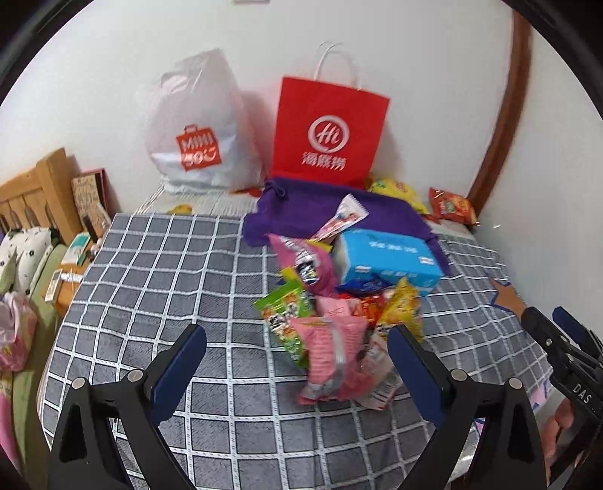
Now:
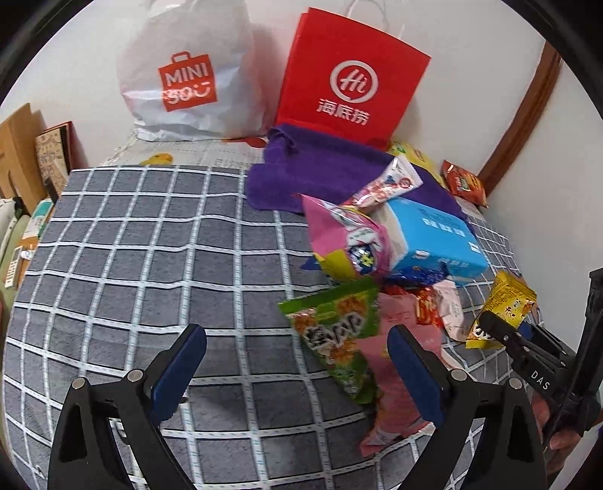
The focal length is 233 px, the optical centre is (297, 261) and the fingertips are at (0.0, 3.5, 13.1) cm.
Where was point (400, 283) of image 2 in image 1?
[349, 291]
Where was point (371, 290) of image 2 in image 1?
[300, 288]
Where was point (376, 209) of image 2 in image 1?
[336, 238]
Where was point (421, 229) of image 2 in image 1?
[365, 250]
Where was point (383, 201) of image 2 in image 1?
[337, 232]
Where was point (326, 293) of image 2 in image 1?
[277, 293]
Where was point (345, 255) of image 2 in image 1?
[293, 271]
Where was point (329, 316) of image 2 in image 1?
[280, 306]
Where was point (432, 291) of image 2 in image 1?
[382, 298]
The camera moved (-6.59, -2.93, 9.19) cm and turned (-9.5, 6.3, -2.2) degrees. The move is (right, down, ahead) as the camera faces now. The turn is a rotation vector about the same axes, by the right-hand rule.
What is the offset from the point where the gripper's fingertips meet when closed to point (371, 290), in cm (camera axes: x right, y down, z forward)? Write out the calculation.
Match in image 1: (300, 288)
Lens distortion: small
With the camera's turn undone = (300, 288) rotated by (9.5, -6.3, 2.2) degrees = (274, 249)
Disparity in x = 274 - 371 = -97 px
Pixels from centre = 274 - 297 = -23 px
Depth = (focal length * move right - pixels from centre * move ahead) / disparity = (233 * (-6.59) - (-23) * 9.19) / (-97) = (-1535.47 - (-211.37)) / (-97) = -1324.1 / (-97) = 13.7 cm
Right of the camera ≈ 4.6 cm
Down from the camera ≈ 1.7 cm
From the fingertips = (right, down, depth) - fingertips = (4.6, 1.7, 13.7) - (0.0, 3.5, 13.1) = (4.6, -1.8, 0.6) cm
Between the fingers? maybe
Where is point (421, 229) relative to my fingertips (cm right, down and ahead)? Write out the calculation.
Match in image 1: (365, 250)
Lens distortion: too large to triangulate
Estimated depth ≈ 21.0 cm
Right of the camera ≈ 12.6 cm
Down from the camera ≈ -3.3 cm
From the fingertips = (right, down, depth) - fingertips = (12.6, -3.3, 21.0) - (0.0, 3.5, 13.1) = (12.6, -6.8, 7.9) cm
Between the fingers? no
